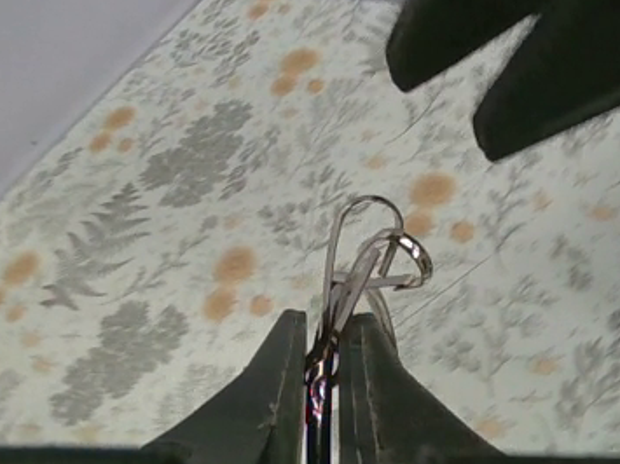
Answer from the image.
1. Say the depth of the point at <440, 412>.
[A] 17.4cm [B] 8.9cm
B
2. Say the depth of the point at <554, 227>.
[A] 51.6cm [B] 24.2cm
A
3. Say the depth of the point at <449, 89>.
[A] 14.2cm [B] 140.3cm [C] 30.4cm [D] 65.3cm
D
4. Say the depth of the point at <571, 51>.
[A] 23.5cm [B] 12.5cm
B
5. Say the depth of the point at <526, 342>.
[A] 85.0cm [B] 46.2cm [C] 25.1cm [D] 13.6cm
B
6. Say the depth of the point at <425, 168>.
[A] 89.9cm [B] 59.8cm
B
